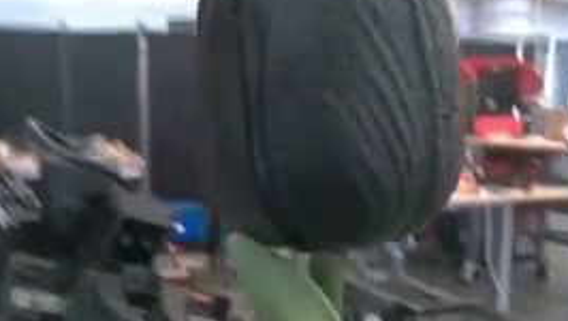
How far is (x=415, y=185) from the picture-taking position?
89mm

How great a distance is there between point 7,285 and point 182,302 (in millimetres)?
128

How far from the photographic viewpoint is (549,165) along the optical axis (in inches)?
158.37

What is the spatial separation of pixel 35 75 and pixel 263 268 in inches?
172.37

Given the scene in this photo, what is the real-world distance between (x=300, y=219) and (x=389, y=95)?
0.75 inches

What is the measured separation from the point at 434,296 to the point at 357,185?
2468 millimetres

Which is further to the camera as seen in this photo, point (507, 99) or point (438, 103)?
point (507, 99)

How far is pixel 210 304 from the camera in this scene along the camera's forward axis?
1.759 ft

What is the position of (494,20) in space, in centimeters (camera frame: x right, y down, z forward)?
(155.1, -101.4, 534.5)

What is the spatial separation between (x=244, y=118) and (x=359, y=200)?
0.059 ft

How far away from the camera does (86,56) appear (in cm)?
425.1

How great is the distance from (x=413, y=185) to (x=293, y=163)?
16 mm

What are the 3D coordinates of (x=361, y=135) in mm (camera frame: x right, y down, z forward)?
(9, -3, 87)

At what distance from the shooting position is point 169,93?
4.334m

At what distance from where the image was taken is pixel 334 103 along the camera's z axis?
0.086 m

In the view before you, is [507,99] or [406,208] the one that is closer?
[406,208]

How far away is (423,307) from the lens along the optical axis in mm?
2330

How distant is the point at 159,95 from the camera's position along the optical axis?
14.193 feet

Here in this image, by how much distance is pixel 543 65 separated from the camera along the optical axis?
521.8 cm

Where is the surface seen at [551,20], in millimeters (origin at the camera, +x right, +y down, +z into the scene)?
(1956, -1003, 5295)
